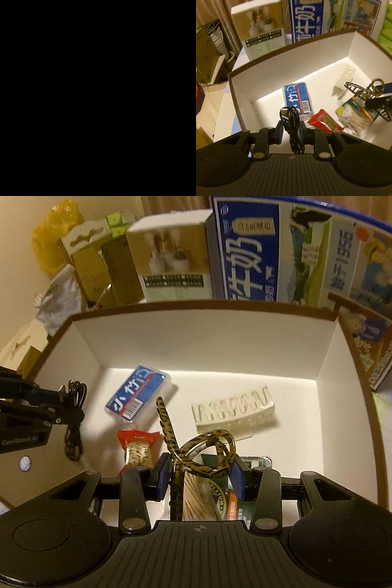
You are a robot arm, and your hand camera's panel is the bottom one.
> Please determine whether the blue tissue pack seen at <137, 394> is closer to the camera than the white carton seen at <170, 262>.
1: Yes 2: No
1
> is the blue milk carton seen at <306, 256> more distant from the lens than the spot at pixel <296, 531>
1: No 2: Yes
2
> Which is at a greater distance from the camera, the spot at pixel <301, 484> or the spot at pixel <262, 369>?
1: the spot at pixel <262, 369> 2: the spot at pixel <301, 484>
1
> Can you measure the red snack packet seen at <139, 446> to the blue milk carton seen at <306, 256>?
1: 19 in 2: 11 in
2
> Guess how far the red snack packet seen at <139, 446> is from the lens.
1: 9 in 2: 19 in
1
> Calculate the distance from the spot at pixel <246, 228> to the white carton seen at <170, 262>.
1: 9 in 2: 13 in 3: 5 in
3
